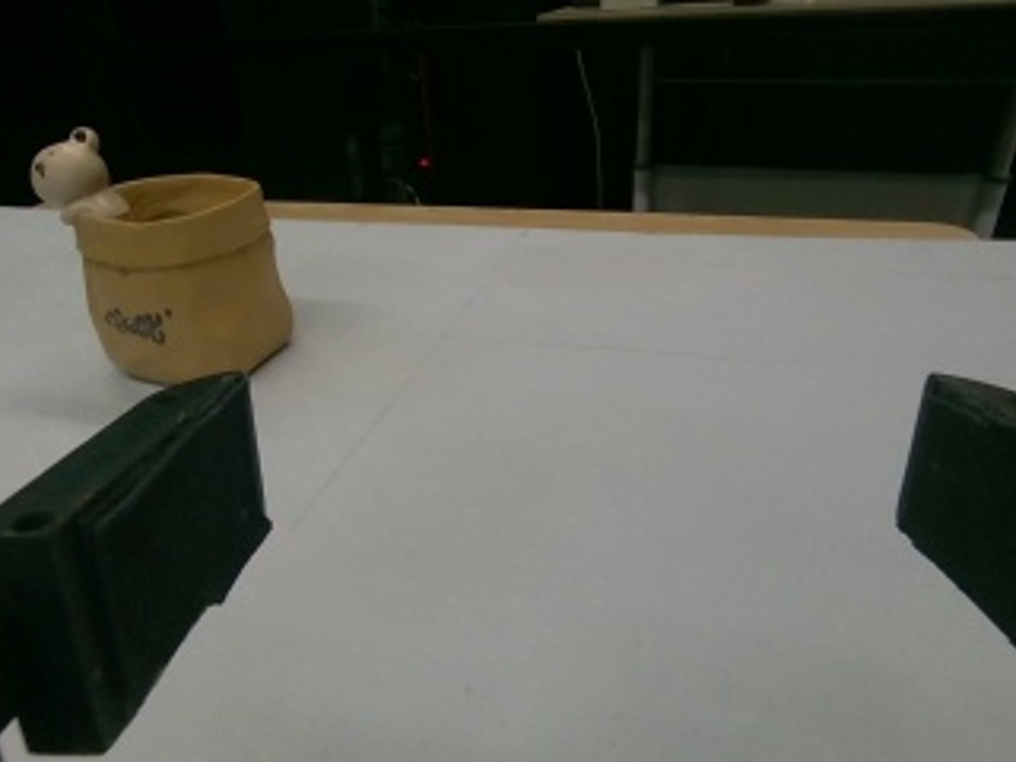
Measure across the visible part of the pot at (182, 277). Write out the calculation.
Actual size ~ 8.0 cm
Opposite edges: (87, 298), (276, 254)
Size in pixels = sqrt((276 - 87)**2 + (298 - 254)**2) = 194 px
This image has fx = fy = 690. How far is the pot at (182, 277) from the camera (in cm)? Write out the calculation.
Depth = focal length * actual size / size in pixels = 690 * 8.0 / 194 = 28.5 cm
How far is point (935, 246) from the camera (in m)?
0.39
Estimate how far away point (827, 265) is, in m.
0.38
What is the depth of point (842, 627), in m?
0.18
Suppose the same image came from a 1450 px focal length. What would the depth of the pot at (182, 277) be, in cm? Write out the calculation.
Depth = focal length * actual size / size in pixels = 1450 * 8.0 / 194 = 59.8 cm
